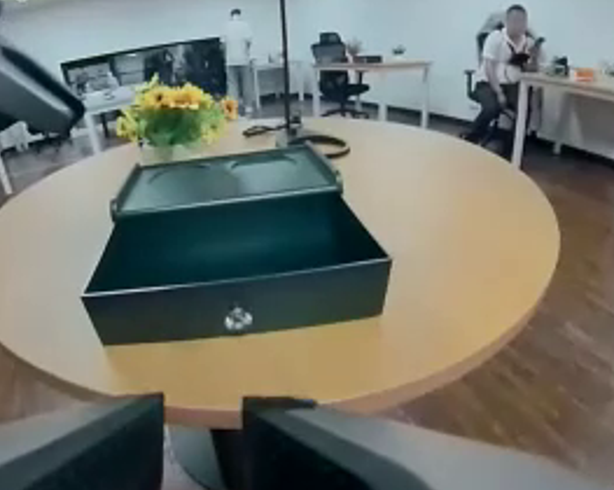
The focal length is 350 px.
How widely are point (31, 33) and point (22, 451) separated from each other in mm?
5840

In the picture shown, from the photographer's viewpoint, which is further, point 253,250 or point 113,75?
point 113,75

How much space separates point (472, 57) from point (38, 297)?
453.3cm

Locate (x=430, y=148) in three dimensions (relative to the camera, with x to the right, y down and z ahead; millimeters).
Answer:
(244, -182, 683)

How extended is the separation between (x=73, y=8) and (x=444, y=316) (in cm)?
570.9

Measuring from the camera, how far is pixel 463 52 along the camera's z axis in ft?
12.159

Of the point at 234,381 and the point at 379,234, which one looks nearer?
the point at 234,381

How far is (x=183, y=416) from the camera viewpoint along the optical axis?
20.6 centimetres

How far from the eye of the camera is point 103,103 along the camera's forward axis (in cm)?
226.6

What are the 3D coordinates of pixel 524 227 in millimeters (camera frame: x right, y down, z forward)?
(250, -17, 397)

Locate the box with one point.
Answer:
(236, 269)

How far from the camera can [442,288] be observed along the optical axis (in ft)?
1.027

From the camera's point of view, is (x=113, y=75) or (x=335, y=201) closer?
(x=335, y=201)

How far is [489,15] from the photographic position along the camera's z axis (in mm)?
3351

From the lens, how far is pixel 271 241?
34.8cm

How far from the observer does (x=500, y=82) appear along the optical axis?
10.070ft

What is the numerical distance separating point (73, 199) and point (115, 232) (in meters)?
0.310

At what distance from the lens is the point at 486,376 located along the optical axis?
1.051 metres
